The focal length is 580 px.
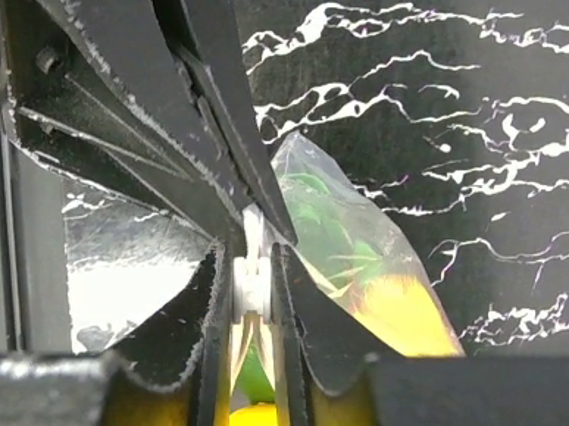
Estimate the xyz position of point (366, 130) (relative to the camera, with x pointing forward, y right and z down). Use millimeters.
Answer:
(389, 55, -56)

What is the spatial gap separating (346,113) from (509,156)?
0.384ft

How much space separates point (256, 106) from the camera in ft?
1.25

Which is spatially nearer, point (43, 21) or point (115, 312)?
point (43, 21)

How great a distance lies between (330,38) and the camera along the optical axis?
38.5 centimetres

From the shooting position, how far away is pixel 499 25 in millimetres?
397

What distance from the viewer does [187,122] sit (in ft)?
0.42

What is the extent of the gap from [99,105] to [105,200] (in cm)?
23.7

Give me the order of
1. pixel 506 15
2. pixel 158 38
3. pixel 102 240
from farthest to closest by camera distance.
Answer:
pixel 506 15 → pixel 102 240 → pixel 158 38

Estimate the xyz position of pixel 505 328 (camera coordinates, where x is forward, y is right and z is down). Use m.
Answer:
(0.403, 0.150, 0.078)

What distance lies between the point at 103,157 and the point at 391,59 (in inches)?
10.66

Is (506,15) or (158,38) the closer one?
(158,38)

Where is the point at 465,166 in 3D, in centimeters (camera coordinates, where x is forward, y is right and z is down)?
(39.7, 12.3, -3.2)

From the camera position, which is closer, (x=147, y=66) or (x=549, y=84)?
(x=147, y=66)

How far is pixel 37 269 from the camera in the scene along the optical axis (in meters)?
0.37

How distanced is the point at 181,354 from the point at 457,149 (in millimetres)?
350

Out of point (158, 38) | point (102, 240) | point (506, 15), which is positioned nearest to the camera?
point (158, 38)

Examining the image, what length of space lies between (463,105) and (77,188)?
266 mm

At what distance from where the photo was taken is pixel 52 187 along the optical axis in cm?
37.0

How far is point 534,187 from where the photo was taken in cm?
40.3

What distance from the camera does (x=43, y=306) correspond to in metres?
0.37

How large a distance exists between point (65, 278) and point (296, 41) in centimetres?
21.9

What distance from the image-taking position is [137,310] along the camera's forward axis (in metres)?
0.38
